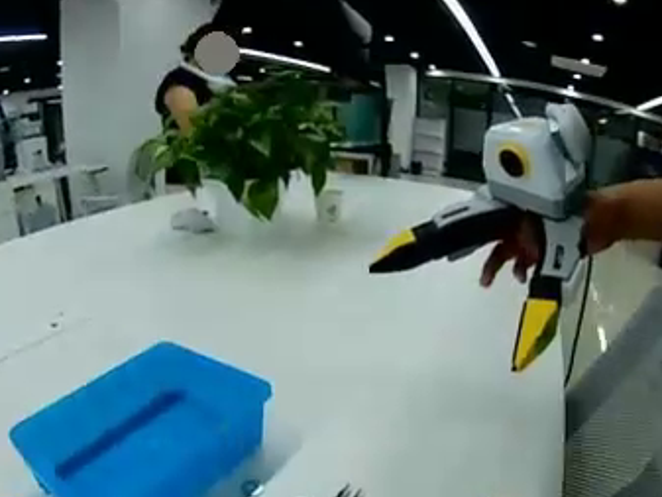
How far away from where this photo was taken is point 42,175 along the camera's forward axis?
7.973 ft

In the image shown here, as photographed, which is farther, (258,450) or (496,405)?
(496,405)

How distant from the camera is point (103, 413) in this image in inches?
10.72

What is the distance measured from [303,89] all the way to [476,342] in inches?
22.20

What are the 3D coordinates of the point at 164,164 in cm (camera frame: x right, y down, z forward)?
(-29.6, -16.4, 70.7)

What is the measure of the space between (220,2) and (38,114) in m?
2.429

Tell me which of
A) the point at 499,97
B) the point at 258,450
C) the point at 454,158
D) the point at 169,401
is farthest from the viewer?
the point at 454,158

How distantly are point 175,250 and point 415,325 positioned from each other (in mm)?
481

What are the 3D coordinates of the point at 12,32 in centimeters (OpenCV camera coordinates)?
(-322.4, -264.5, 312.1)

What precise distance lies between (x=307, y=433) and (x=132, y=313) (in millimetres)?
310

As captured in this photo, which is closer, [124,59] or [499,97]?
[124,59]

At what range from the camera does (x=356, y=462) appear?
286 mm

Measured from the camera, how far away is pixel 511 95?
530.8cm

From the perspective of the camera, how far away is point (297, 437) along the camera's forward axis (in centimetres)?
30.9

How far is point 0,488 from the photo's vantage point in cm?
19.7

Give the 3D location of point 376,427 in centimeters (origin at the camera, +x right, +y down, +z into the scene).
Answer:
(4.3, 14.9, 32.8)

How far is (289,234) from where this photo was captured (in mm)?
878

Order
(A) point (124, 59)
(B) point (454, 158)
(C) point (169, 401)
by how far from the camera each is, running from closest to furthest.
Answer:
1. (C) point (169, 401)
2. (A) point (124, 59)
3. (B) point (454, 158)

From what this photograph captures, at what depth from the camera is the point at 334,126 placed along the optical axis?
0.804 m

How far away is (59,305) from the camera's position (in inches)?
19.70

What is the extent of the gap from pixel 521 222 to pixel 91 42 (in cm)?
394.9

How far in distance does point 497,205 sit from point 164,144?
2.143 ft

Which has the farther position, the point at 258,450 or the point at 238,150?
the point at 238,150
